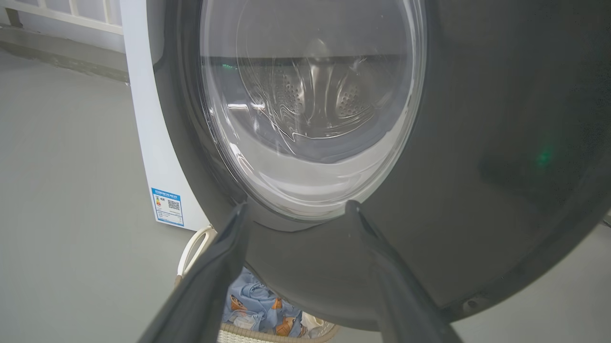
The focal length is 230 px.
Q1. How far is pixel x=83, y=288 from where the picture was taken?
A: 781 mm B: 441 mm
A1. B: 441 mm

Q2. What depth does the camera see pixel x=305, y=64 at?
A: 247 mm B: 388 mm C: 609 mm D: 157 mm
A2. B: 388 mm

Q3. Estimate the camera's range to pixel x=189, y=217.
A: 867 mm B: 554 mm
A3. B: 554 mm

Q4. Judging from the image, how far is pixel x=305, y=64 from pixel x=83, y=288?
A: 594 mm B: 414 mm C: 854 mm D: 1227 mm
A4. A: 594 mm

